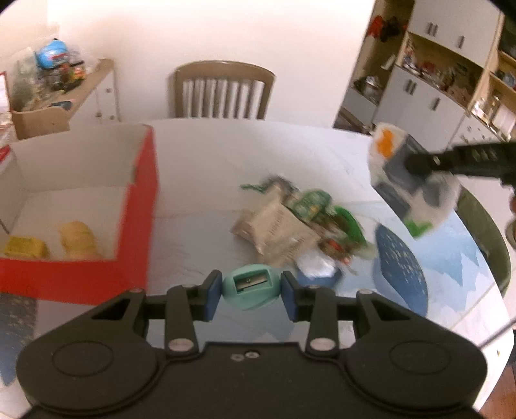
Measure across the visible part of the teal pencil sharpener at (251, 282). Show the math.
Actual size: about 2.5 cm
Edges: (251, 264), (251, 308)
Size in pixels = 308 - 264 = 44 px
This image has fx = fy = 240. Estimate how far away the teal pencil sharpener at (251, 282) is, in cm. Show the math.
Depth = focal length * actual size / size in pixels = 240 * 2.5 / 44 = 13.6 cm
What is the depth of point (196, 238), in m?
0.301
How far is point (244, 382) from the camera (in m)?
0.047
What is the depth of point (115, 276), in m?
0.166
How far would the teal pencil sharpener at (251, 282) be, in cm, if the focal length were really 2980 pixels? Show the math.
Depth = focal length * actual size / size in pixels = 2980 * 2.5 / 44 = 169.3 cm
